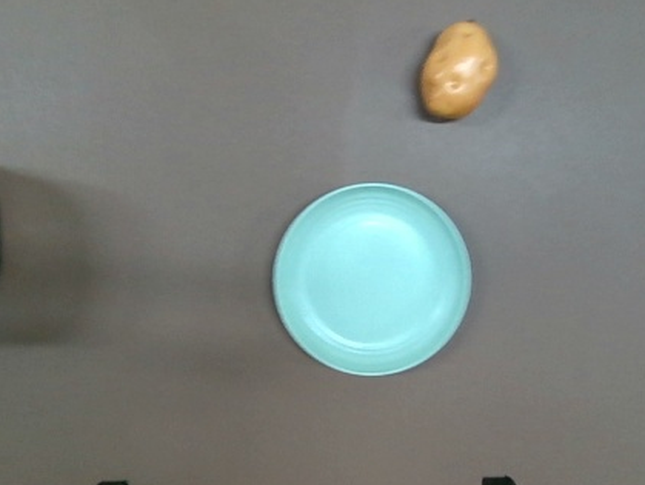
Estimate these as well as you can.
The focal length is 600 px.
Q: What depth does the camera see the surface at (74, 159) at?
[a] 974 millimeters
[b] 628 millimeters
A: b
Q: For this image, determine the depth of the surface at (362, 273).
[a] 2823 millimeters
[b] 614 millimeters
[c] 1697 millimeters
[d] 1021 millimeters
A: b
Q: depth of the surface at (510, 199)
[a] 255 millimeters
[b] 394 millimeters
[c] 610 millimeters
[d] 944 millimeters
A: c
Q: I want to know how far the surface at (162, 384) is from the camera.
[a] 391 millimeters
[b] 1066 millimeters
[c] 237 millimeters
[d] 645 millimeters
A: d
